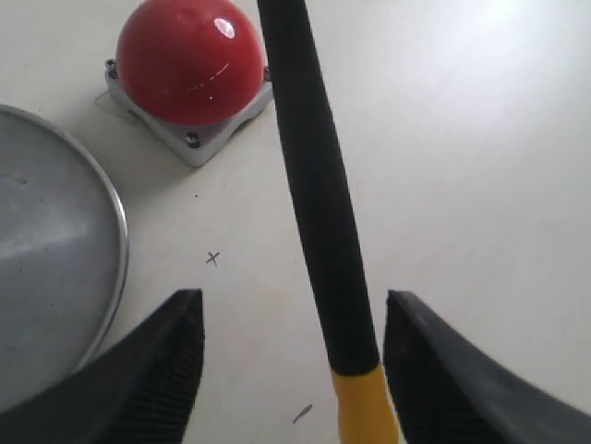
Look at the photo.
Need depth of point (553,152) from the camera. (in cm) Just the number. 36.8
What distance is point (476,415) from the camera at? (in cm) Just the number. 6.8
How do point (576,219) and point (222,69) compare, which is closer to the camera? point (222,69)
